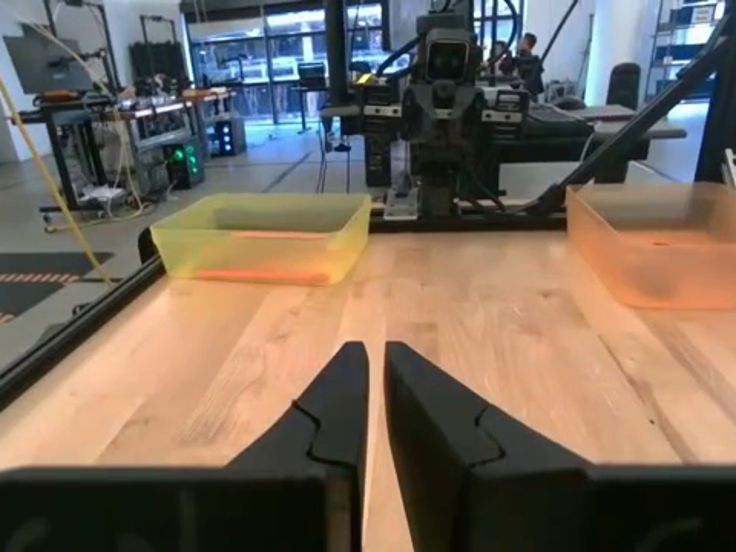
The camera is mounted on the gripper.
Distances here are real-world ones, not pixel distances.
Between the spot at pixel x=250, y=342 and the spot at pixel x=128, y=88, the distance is 497 cm.
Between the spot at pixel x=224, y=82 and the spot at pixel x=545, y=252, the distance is 516 cm.
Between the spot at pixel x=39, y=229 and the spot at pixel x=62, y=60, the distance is 144 cm.
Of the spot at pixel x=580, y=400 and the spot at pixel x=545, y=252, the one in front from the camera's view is the spot at pixel x=580, y=400.
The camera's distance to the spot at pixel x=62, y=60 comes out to 397 cm.
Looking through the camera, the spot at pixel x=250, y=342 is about 46 cm away.
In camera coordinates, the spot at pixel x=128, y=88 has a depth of 454 cm.
